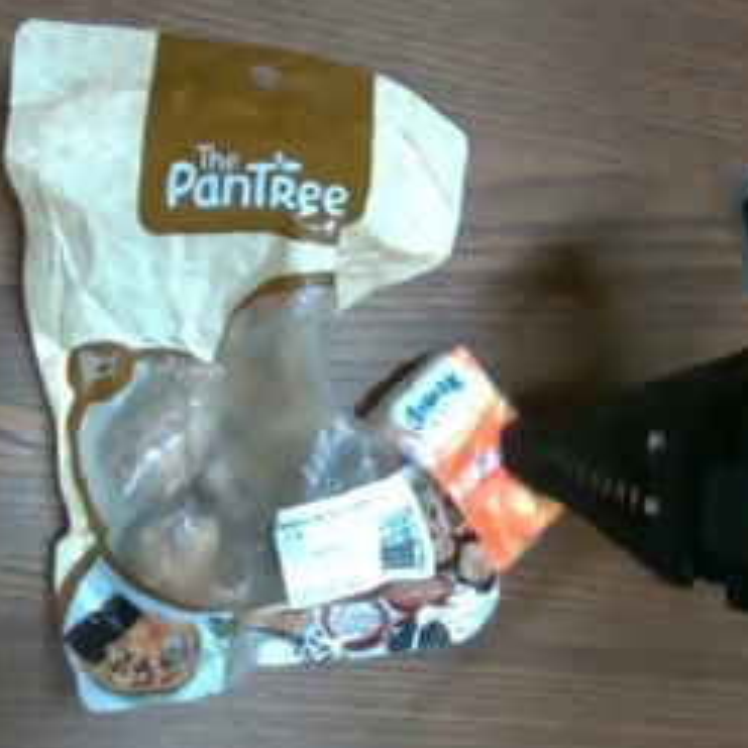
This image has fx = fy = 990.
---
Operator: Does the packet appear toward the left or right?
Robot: left
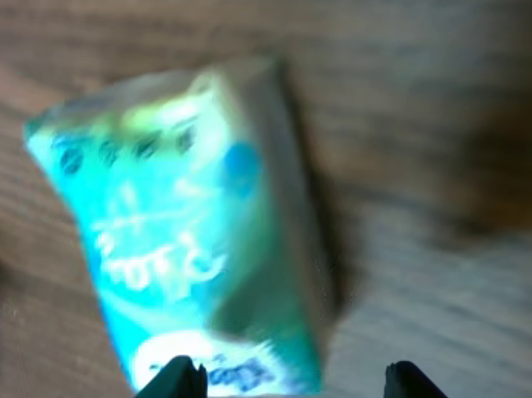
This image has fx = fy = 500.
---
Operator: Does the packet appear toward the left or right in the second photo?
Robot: left
